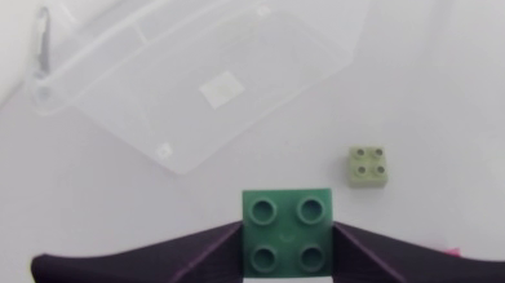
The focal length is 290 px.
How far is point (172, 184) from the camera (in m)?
0.27
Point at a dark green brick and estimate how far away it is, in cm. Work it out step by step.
Pixel: (289, 219)
Edge pixels: (287, 190), (287, 277)
Size in the image = 277 - 190 = 87 px
Real size ≈ 2.9 cm
Depth = focal length · real size / size in the image = 290 · 2.9 / 87 = 9.7 cm
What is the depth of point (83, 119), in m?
0.32
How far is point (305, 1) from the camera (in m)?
0.19
